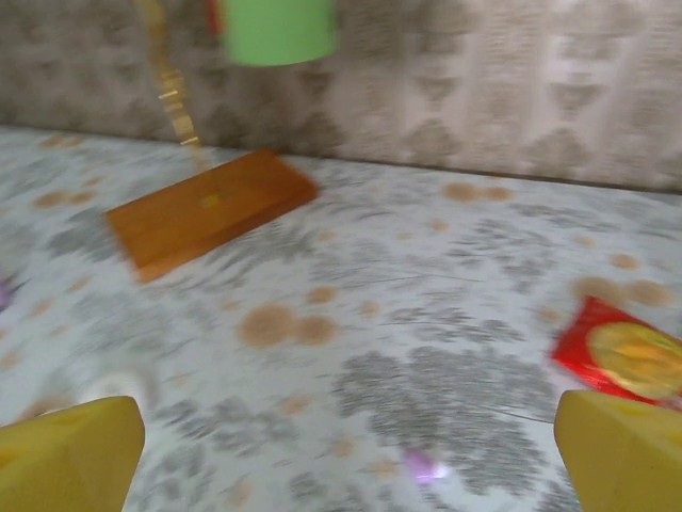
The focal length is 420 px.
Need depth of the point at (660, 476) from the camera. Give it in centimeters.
6.5
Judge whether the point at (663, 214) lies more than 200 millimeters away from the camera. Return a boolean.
true
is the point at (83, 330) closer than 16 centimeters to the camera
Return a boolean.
false
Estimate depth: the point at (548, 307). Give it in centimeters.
34.4
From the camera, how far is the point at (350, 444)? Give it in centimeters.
27.2
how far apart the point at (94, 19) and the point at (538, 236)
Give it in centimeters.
60.5
